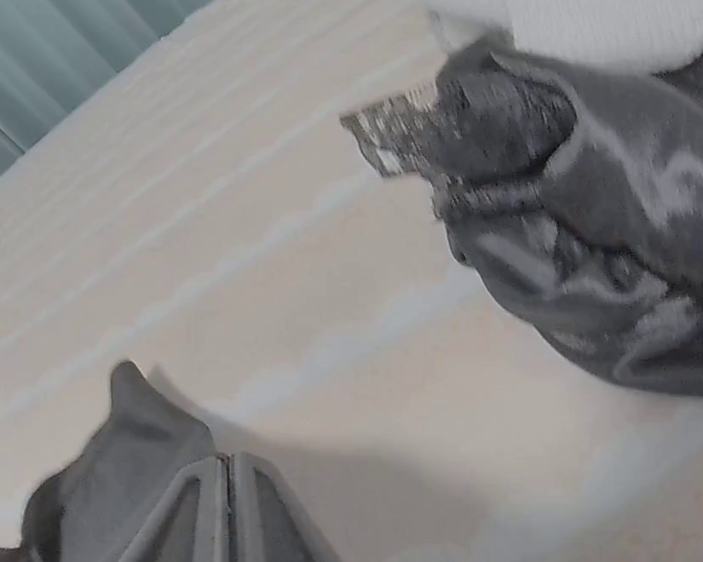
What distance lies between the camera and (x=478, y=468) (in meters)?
0.118

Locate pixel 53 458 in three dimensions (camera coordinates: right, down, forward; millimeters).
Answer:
(-142, 94, 180)

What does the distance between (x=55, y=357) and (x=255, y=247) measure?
15.2cm

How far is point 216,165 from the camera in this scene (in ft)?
0.940

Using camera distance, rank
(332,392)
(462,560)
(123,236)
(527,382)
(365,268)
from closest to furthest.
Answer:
(462,560) < (527,382) < (332,392) < (365,268) < (123,236)

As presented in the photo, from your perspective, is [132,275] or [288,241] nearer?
[288,241]

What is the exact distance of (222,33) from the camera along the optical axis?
528 millimetres

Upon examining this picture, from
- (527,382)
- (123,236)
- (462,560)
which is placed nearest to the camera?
(462,560)

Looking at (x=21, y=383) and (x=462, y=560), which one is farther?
(x=21, y=383)

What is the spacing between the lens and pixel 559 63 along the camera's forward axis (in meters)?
0.104

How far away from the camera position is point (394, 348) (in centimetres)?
15.0

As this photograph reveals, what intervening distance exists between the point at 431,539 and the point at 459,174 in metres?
0.099

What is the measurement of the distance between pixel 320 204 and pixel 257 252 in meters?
0.038

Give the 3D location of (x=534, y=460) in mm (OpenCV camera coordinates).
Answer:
(49, 46, 113)

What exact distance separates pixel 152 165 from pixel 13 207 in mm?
412

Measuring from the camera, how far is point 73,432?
186mm

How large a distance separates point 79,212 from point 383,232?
0.330 meters

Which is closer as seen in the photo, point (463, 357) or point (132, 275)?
point (463, 357)

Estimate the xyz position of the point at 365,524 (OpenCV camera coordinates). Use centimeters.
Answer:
(0.7, 6.8, 11.9)

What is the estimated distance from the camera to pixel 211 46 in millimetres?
510

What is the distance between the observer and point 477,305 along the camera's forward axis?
0.147 meters

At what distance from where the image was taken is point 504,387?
128 millimetres

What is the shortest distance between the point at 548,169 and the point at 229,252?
15.8 cm
